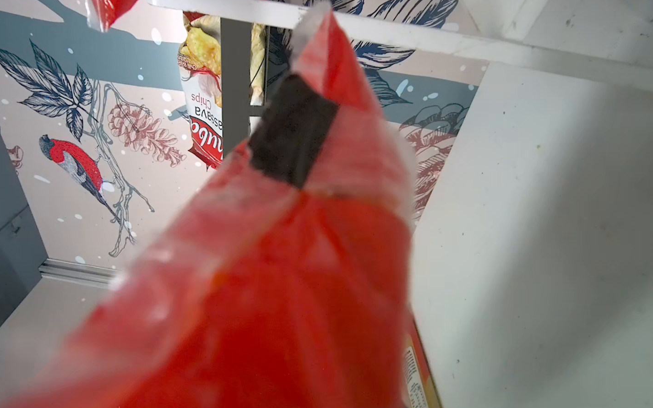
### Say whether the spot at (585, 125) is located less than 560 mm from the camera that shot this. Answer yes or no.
Yes.

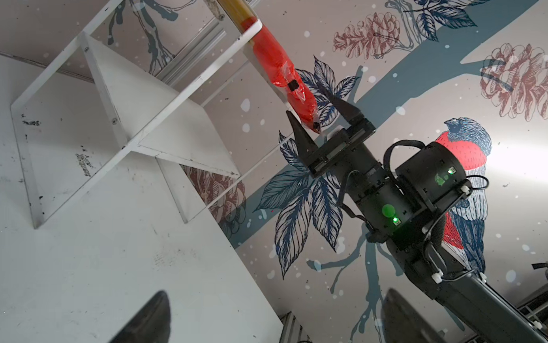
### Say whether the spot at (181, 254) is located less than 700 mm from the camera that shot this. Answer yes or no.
Yes.

